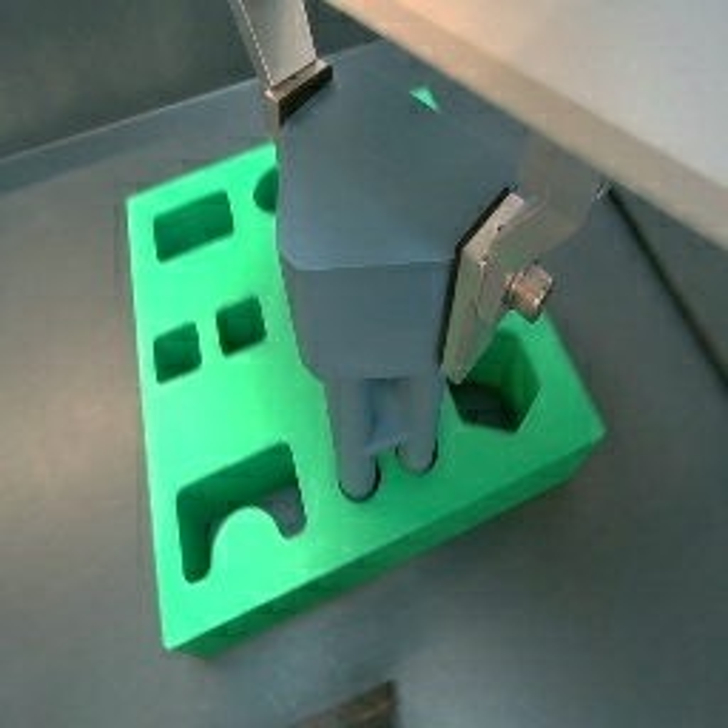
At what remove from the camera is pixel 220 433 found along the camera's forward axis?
0.236 metres

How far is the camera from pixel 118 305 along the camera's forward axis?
0.333m

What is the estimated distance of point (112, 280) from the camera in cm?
34.3

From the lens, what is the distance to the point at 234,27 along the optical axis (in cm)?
39.5

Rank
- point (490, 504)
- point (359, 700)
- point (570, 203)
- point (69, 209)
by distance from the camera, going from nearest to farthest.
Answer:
1. point (570, 203)
2. point (359, 700)
3. point (490, 504)
4. point (69, 209)

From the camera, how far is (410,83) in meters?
0.416

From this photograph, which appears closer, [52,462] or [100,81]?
[52,462]

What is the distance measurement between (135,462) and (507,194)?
0.258m

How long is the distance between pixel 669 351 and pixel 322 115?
275 millimetres

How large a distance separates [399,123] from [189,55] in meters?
0.339

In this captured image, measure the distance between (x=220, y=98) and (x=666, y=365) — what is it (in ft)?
1.343

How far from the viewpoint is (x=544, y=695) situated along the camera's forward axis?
224 millimetres

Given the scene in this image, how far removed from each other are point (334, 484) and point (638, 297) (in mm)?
246

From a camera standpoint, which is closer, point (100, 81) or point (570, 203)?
point (570, 203)

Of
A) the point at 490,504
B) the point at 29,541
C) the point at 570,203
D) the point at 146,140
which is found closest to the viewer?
the point at 570,203

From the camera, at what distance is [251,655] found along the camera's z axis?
0.237 m

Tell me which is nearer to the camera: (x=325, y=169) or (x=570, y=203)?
(x=570, y=203)

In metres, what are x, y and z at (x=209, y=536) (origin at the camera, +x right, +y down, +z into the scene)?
(-0.084, 0.074, 0.251)

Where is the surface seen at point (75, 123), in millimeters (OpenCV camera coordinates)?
(-258, -166, 403)

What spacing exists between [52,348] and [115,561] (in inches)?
5.47

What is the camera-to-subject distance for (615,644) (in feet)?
0.758

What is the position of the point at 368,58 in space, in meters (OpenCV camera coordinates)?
(0.012, -0.226, 0.435)

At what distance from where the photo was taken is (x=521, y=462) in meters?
0.222
